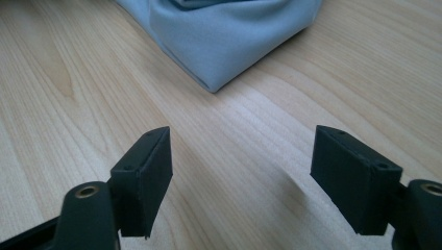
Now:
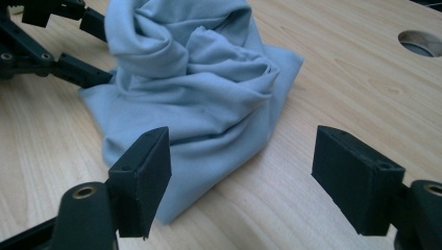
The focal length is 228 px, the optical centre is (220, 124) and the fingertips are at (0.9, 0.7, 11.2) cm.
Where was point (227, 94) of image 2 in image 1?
out of view
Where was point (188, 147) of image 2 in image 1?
[237, 4]
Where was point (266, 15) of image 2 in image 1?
out of view
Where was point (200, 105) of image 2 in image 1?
out of view
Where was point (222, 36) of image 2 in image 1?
out of view
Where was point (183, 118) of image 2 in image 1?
out of view
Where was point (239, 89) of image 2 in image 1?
out of view
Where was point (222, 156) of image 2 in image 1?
[271, 23]
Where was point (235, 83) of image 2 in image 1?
out of view
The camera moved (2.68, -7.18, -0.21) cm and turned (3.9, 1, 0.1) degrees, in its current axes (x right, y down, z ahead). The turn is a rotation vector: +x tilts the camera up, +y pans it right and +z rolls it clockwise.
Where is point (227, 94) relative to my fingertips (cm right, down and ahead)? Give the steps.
Match in image 1: out of view, so can't triangulate
Estimated depth ≈ 13.1 cm
Right of the camera = (x − centre x) × depth / focal length = (227 − 220) × 13.1 / 228 = 0.4 cm
Down from the camera = (y − centre y) × depth / focal length = (94 − 124) × 13.1 / 228 = -1.7 cm
From the fingertips = (right, down, depth) − fingertips = (0.4, -1.7, 13.1) − (0.9, 0.7, 11.2) = (-0.5, -2.4, 1.9) cm
If I closed now, would that point be between the fingertips? no
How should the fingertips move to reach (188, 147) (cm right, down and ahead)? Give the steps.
Match in image 1: (237, 4)
Lens distortion: small
Corrected for the turn = (237, 4) rotated by (-3.9, -1, -0.1) degrees = (232, 23)
Shift in y = 23 − 147 = -124 px
Pixels from centre = 23 − 124 = -101 px
Depth = (focal length × move down − pixels from centre × move ahead) / shift = (228 × (-7.18) − (-101) × (-0.21)) / (-124) = (-1637.04 − 21.21) / (-124) = -1658.25 / (-124) = 13.4 cm
Right of the camera = (x − centre x) × depth / focal length = (188 − 220) × 13.4 / 228 = -1.9 cm
Down from the camera = (y − centre y) × depth / focal length = (147 − 124) × 13.4 / 228 = 1.4 cm
From the fingertips = (right, down, depth) − fingertips = (-1.9, 1.4, 13.4) − (0.9, 0.7, 11.2) = (-2.8, 0.7, 2.2) cm
If I closed now, would that point be between the fingertips? no
